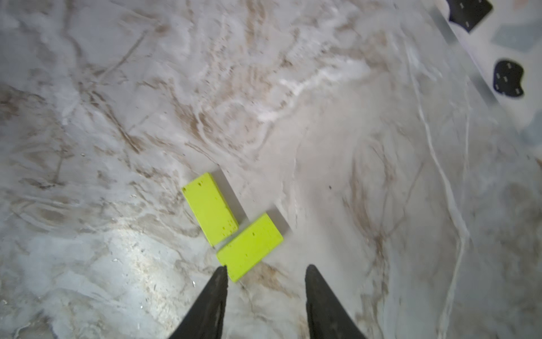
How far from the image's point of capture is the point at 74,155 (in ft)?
0.627

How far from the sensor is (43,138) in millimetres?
191

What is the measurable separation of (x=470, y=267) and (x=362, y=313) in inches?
5.06

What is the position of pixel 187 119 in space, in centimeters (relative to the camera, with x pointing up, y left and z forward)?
(4.7, 8.4, 20.2)

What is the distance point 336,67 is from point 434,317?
10.70 inches

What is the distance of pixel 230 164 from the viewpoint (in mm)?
201

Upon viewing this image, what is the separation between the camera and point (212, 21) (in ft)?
0.709

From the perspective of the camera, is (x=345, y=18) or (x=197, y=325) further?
(x=345, y=18)

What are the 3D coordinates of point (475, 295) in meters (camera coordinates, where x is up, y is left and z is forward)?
(-0.127, -0.222, 0.202)

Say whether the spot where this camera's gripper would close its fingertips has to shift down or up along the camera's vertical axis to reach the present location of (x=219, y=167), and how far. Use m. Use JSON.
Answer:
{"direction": "up", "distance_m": 0.050}

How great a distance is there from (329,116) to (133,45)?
0.228m

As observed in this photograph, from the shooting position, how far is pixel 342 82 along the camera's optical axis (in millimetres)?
218

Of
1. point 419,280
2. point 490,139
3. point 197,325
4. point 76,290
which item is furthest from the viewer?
point 490,139

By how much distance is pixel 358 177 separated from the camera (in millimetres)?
208

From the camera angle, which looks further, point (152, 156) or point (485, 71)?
point (485, 71)

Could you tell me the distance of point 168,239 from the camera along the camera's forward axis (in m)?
0.189

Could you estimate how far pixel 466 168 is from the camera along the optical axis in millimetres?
217

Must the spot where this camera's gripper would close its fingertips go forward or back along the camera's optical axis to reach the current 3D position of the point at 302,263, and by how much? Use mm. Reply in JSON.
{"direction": "forward", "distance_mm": 100}

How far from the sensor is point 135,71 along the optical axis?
204 millimetres

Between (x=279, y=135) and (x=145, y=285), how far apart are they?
192 millimetres

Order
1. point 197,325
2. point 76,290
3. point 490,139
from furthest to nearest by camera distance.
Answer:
point 490,139
point 76,290
point 197,325

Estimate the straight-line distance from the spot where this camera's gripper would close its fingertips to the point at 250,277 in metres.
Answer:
0.110

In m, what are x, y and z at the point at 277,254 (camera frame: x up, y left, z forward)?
(-0.083, -0.010, 0.195)

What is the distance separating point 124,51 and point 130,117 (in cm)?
7.0

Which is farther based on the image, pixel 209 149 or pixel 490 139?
pixel 490 139

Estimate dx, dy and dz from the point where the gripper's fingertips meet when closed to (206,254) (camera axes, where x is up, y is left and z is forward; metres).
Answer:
(-0.030, 0.061, 0.095)

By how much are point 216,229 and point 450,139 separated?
0.902 feet
